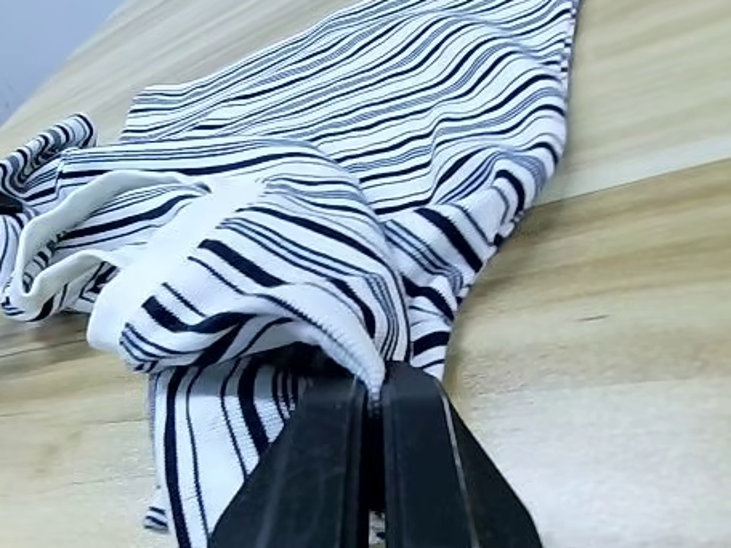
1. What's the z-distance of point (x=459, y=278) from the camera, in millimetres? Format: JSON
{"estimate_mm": 134}
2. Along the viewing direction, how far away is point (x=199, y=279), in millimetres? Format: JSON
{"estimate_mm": 109}
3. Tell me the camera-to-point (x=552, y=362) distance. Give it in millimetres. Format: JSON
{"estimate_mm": 113}
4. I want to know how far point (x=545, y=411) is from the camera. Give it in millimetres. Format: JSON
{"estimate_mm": 105}
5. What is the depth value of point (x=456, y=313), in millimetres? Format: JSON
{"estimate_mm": 134}
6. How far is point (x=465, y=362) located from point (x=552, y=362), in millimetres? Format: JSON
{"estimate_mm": 21}
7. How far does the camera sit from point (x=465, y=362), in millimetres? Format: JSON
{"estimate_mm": 122}
